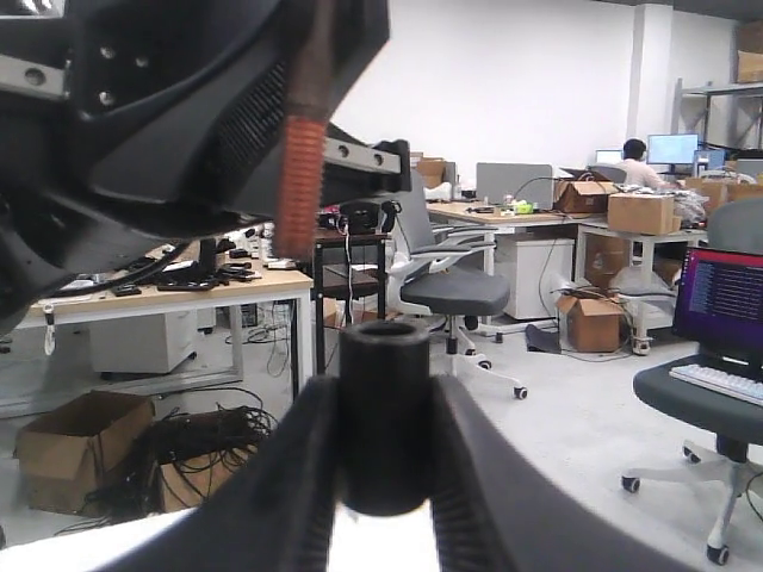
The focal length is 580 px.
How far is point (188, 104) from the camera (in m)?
0.119
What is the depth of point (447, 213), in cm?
357.7
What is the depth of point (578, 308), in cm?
308.1
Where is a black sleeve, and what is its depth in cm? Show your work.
Position in the image: (384, 350)
Edges: (385, 321), (385, 516)
Apparent size = 516 - 321 = 195 px
Physical size: about 3.4 cm
Distance = focal length * physical size / apparent size = 580 * 3.4 / 195 = 10.1 cm
